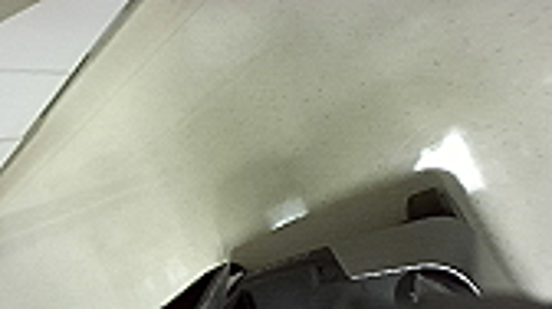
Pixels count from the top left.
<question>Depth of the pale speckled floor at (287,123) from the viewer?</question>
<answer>738 mm</answer>
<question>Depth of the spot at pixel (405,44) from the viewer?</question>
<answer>596 mm</answer>
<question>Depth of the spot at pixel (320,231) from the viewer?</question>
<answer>716 mm</answer>
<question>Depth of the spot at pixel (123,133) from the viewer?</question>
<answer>1040 mm</answer>
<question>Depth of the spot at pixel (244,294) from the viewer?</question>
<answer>583 mm</answer>
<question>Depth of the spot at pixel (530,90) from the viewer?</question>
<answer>514 mm</answer>
